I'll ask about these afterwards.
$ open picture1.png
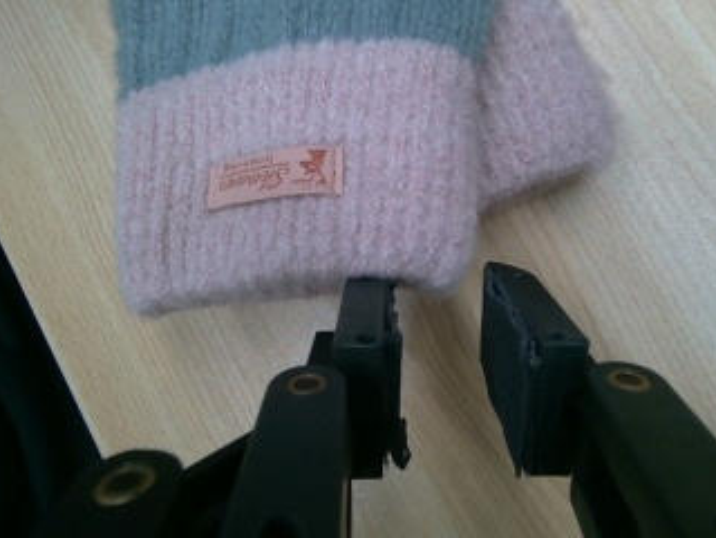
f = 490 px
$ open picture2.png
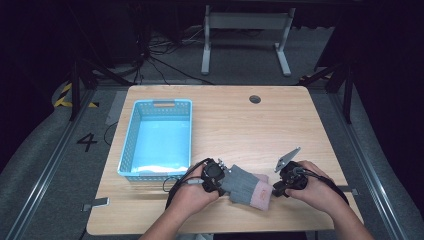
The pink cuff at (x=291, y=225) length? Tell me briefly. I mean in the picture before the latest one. My estimate is 0.08m.
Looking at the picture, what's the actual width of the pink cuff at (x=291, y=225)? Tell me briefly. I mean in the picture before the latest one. I'd put it at 0.06m.
